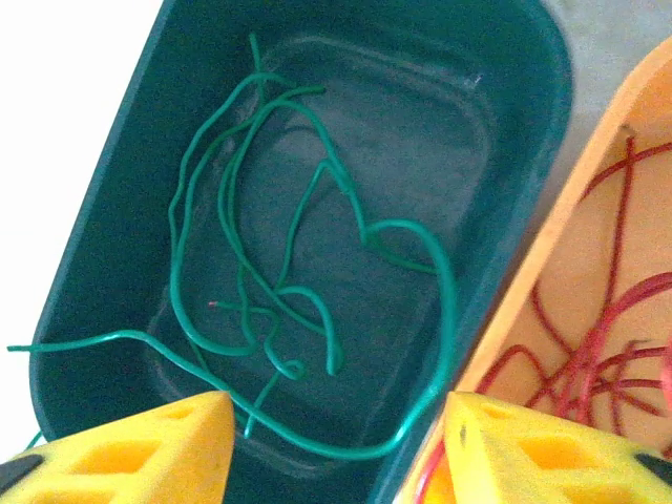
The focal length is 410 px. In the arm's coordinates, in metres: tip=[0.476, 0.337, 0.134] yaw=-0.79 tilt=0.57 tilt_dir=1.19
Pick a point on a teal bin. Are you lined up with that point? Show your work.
Teal bin: at (105, 242)
Spot straight below the gripper: (394, 342)
Error right in the image ≈ -0.121 m
Error up in the image ≈ 0.048 m
Image right, in the arm's axes = (cos(yaw), sin(yaw)) = (cos(-0.79), sin(-0.79)) = (0.704, -0.710)
Image up, in the arm's axes = (-sin(yaw), cos(yaw)) = (0.710, 0.704)
Move = error right × image right + error up × image up = -0.121 × (0.704, -0.710) + 0.048 × (0.710, 0.704) = (-0.051, 0.120) m
Goal = tip + move = (0.476, 0.337) + (-0.051, 0.120) = (0.425, 0.457) m
Distance to move = √((-0.051)² + 0.120²) = 0.130 m
Lined up (within 0.02 m)? 0.130 ≥ 0.02, so no
